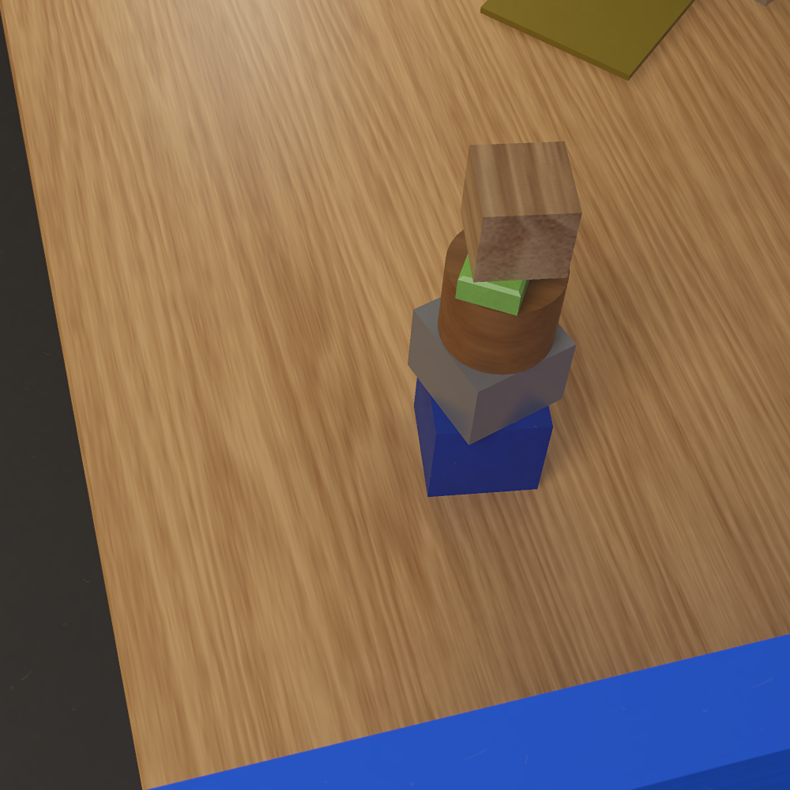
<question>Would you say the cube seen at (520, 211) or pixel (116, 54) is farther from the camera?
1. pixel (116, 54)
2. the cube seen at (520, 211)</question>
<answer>1</answer>
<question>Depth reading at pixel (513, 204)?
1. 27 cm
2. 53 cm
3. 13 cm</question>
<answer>2</answer>
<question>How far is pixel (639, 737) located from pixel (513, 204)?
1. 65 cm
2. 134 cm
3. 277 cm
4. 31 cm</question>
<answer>4</answer>
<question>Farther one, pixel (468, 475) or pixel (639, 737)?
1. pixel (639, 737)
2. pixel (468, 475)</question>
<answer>2</answer>
